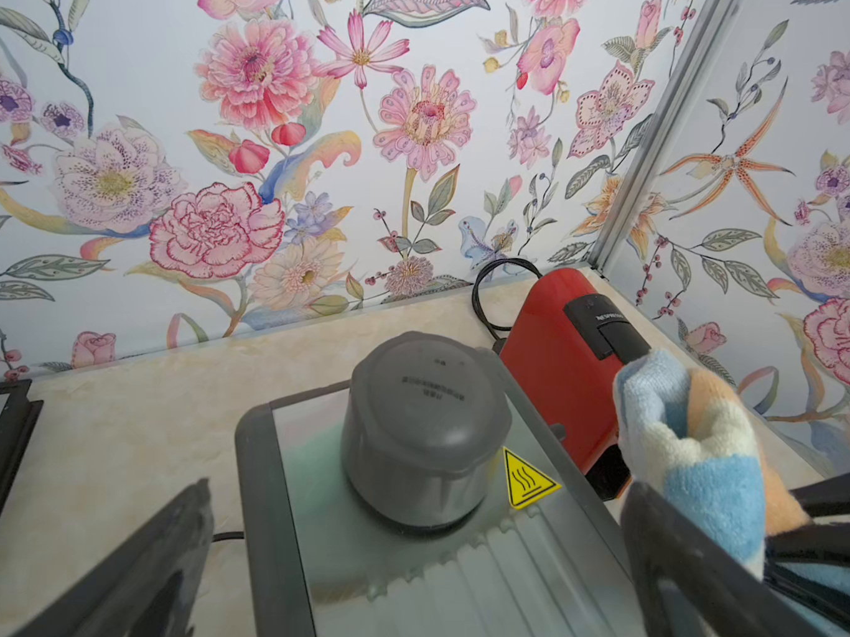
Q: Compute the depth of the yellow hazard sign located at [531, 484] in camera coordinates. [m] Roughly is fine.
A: 0.21
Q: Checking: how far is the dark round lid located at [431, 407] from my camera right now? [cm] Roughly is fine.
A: 17
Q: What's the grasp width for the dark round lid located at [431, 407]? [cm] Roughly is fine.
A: 7
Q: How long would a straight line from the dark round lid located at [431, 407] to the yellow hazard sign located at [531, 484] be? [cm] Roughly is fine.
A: 8
